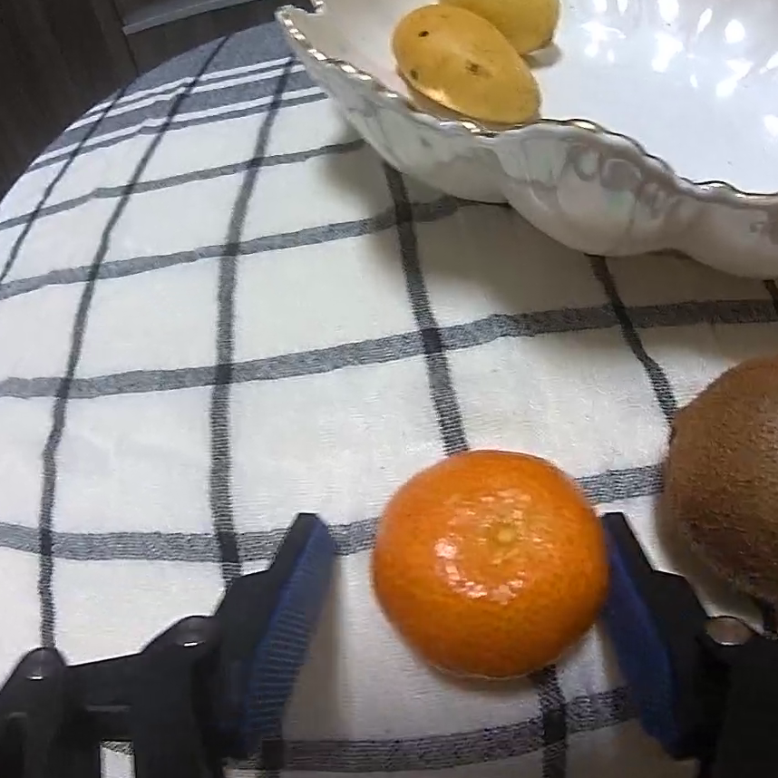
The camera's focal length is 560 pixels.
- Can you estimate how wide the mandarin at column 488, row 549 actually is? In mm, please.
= 43
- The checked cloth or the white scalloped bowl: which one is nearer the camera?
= checked cloth
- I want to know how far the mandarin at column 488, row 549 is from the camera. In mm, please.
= 93
